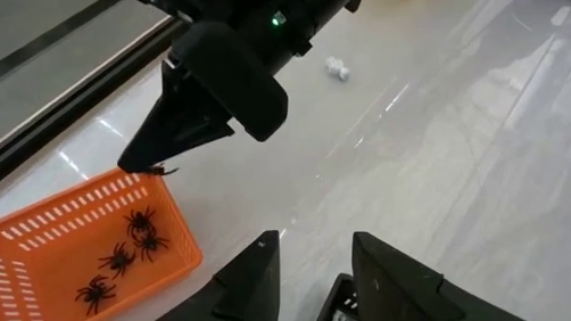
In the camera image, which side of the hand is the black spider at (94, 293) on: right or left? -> Left.
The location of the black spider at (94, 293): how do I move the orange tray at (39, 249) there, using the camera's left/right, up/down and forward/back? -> 5.4 cm to the right, 3.7 cm down, 0.6 cm back.
